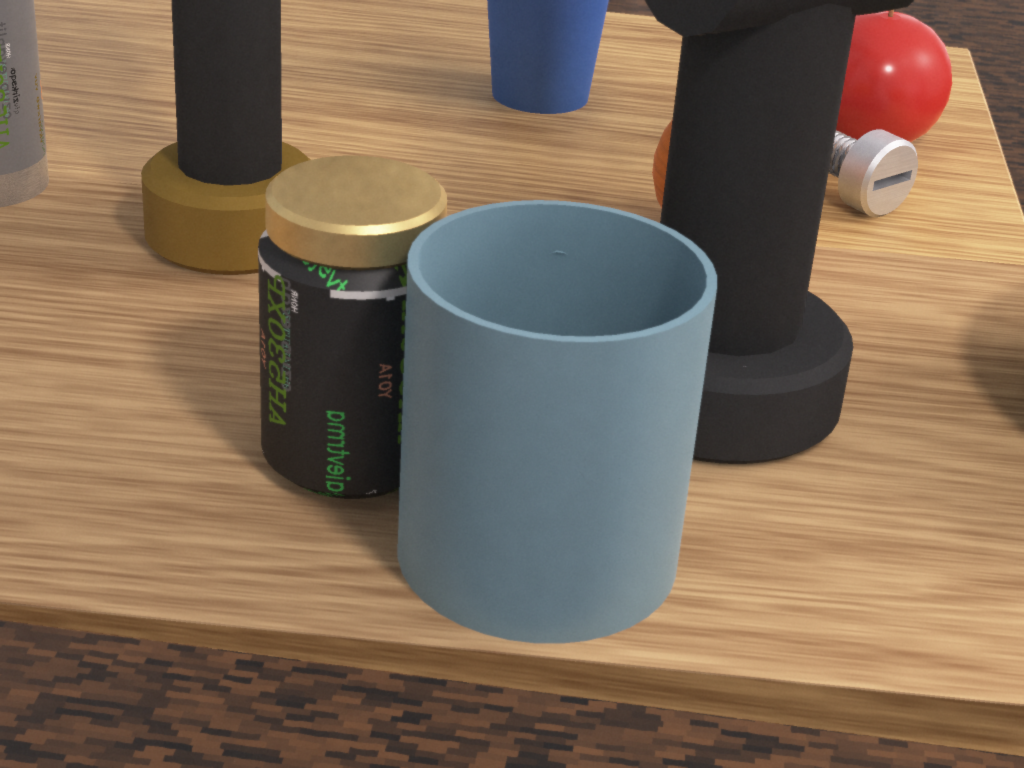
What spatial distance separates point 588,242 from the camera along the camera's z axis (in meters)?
0.525

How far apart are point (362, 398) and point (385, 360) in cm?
1.5

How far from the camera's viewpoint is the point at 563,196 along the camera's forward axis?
777mm

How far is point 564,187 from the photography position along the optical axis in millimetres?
786

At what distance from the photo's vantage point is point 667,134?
71.9 cm

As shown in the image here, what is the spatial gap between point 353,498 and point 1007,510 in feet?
0.735

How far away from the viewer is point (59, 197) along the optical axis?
2.429 feet

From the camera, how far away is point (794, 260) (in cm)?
57.3

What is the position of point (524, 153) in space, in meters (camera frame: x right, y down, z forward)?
(0.006, -0.113, 0.818)

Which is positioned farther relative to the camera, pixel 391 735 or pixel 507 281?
pixel 391 735

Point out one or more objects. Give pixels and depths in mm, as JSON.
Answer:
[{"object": "mug", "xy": [548, 421], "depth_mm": 459}]

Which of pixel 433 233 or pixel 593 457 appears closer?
pixel 593 457

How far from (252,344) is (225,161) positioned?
0.083 metres

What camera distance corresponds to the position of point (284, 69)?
895 millimetres

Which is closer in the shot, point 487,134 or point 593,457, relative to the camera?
point 593,457

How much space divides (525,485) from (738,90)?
15.6cm

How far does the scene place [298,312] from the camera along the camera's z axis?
0.518 metres

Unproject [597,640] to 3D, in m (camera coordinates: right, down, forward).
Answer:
(0.026, 0.077, 0.501)
